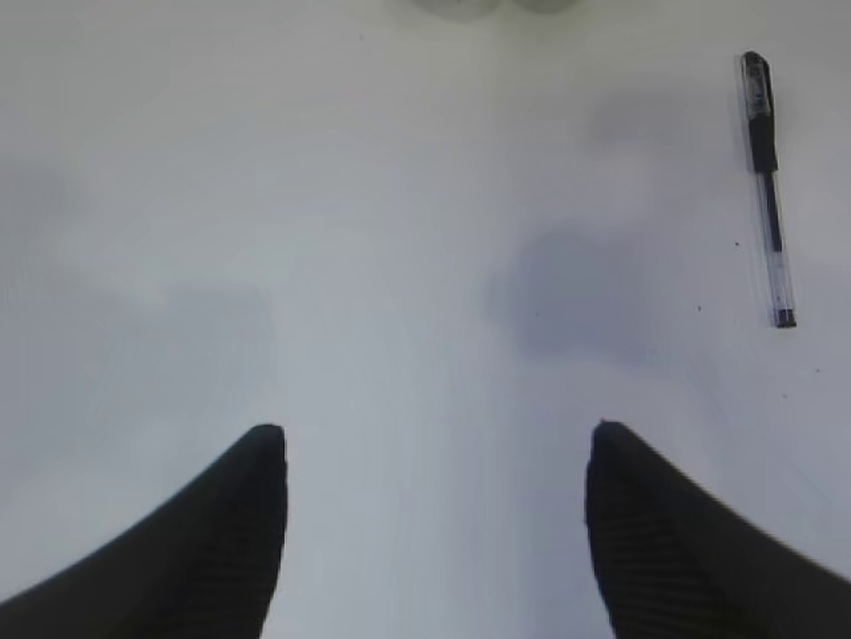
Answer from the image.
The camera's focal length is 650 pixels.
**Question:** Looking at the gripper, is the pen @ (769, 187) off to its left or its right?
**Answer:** Right

